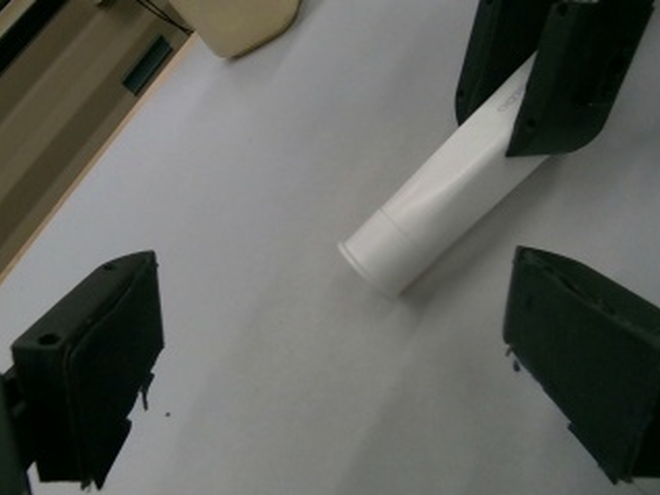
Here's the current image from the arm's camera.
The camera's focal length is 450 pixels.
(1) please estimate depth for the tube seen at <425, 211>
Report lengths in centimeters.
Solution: 13.8 centimeters
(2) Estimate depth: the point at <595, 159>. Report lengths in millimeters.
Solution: 152 millimeters
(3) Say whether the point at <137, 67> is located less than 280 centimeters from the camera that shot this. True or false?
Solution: true
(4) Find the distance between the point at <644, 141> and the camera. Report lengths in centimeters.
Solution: 14.7 centimeters
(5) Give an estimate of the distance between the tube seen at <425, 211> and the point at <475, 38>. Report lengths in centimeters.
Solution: 5.6 centimeters
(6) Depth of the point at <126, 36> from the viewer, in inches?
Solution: 52.9 inches
